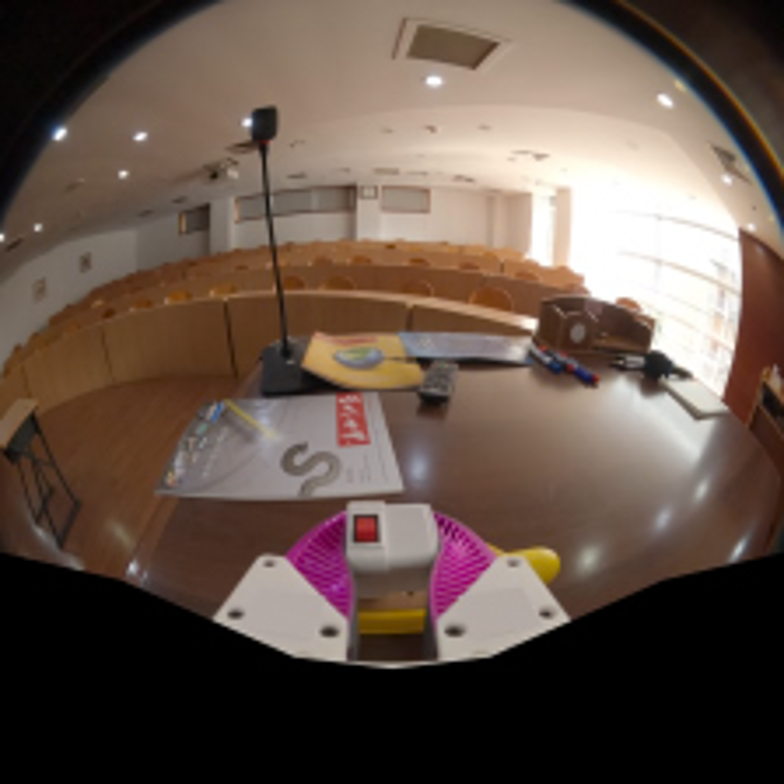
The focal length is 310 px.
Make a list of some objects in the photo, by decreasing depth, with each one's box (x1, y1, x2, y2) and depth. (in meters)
- wooden chair: [402, 280, 434, 298]; 2.632 m
- wooden chair: [469, 287, 514, 312]; 2.591 m
- blue-gray booklet: [399, 332, 532, 364]; 0.666 m
- yellow book: [301, 332, 424, 388]; 0.575 m
- remote control: [420, 360, 458, 402]; 0.485 m
- white magazine: [158, 392, 402, 500]; 0.352 m

